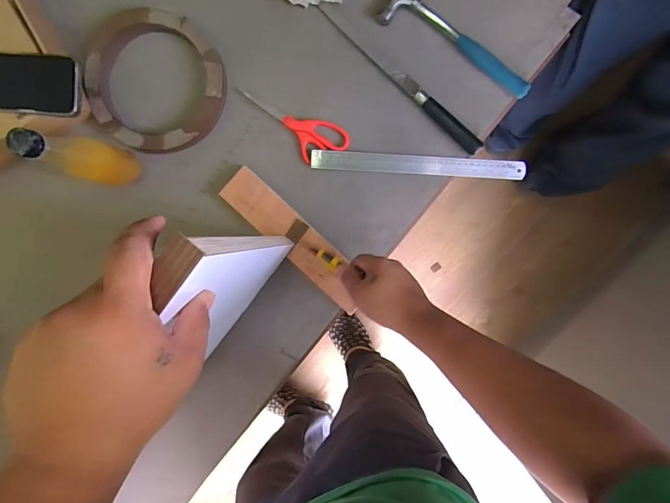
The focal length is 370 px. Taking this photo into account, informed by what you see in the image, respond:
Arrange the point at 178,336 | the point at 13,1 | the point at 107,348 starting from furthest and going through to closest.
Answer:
the point at 13,1 > the point at 178,336 > the point at 107,348

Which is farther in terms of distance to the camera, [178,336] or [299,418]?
[299,418]

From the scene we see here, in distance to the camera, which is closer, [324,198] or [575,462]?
[575,462]

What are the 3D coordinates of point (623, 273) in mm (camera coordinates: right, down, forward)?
(852, 65, 1079)

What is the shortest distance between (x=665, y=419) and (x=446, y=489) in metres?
0.999

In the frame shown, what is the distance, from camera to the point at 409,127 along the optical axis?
0.555 meters

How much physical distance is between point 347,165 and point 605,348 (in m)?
1.078

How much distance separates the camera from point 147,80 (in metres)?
0.557

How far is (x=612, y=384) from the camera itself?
1.123 meters

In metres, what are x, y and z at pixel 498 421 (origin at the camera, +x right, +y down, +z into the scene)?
(0.155, 0.161, 0.347)

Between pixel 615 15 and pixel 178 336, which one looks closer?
pixel 178 336

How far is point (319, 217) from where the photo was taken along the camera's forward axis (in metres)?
0.579

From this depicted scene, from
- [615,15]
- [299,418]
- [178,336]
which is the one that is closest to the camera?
[178,336]

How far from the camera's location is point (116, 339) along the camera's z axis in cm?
19.5

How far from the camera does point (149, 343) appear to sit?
0.675ft

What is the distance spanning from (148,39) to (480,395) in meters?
0.659

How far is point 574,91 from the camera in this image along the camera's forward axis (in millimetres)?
735

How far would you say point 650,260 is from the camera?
1.014m

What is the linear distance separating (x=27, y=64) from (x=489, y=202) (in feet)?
3.457

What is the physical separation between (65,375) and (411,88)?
1.769 feet

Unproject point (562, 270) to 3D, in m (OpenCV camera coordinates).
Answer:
(0.745, 0.063, 1.199)

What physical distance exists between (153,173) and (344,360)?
767 millimetres

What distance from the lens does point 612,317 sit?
3.620ft
